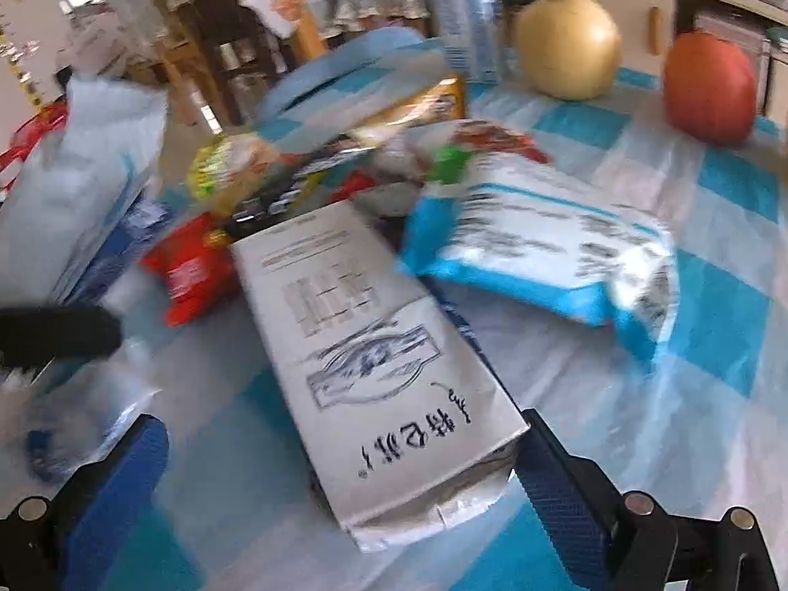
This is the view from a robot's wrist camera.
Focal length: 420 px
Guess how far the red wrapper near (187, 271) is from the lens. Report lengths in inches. 7.7 inches
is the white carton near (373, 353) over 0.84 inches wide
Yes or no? yes
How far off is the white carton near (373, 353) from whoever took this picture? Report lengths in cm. 11.9 centimetres
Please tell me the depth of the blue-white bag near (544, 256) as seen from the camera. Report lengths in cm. 11.1 centimetres
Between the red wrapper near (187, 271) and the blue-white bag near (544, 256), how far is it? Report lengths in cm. 15.9 centimetres
